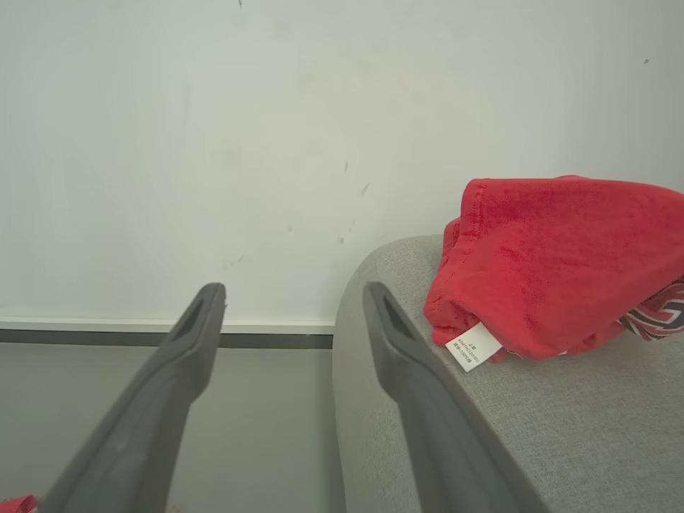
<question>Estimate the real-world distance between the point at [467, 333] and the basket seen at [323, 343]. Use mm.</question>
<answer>Basket not visible.</answer>
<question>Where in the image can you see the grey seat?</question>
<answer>[597, 428]</answer>
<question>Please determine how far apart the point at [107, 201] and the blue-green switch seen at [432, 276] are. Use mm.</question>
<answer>No blue-green switch in this image.</answer>
